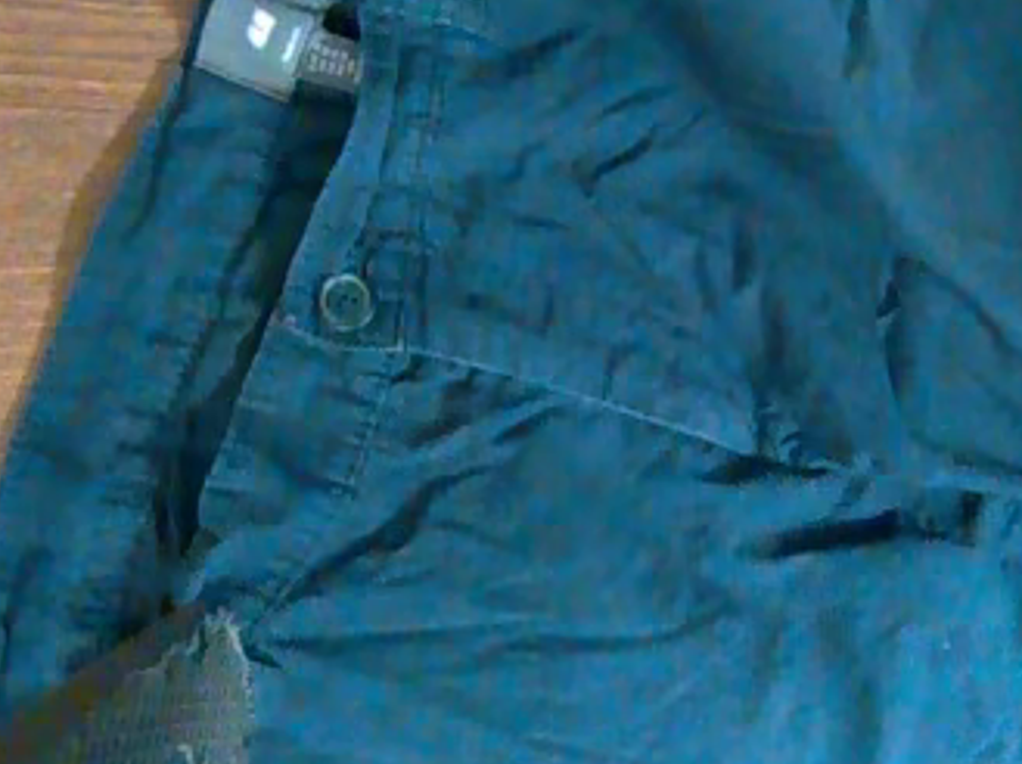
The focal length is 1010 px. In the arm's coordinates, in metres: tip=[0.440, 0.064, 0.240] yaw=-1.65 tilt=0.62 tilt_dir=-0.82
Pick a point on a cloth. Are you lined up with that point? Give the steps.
Cloth: pixel (601, 361)
Going straight down, the gripper lands at: (316, 389)
Error right in the picture ≈ 0.095 m
Error up in the picture ≈ 0.007 m
Picture right, in the arm's axes = (cos(yaw), sin(yaw)) = (cos(-1.65), sin(-1.65)) = (-0.079, -0.997)
Picture up, in the arm's axes = (-sin(yaw), cos(yaw)) = (0.997, -0.079)
Move = error right × picture right + error up × picture up = 0.095 × (-0.079, -0.997) + 0.007 × (0.997, -0.079) = (-0.001, -0.095) m
Target = tip + move = (0.440, 0.064) + (-0.001, -0.095) = (0.439, -0.031) m
Length of the move = √((-0.001)² + (-0.095)²) = 0.095 m
Lined up (within 0.02 m)? 0.095 ≥ 0.02, so no
